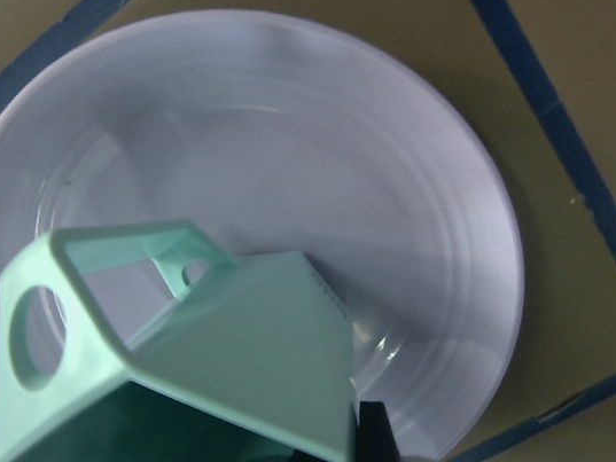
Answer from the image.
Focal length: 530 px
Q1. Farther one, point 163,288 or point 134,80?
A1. point 163,288

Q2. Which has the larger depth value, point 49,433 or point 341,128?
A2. point 341,128

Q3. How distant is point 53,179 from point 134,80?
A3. 48 millimetres

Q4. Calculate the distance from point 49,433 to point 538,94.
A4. 184 millimetres

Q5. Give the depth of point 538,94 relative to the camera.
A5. 189 millimetres

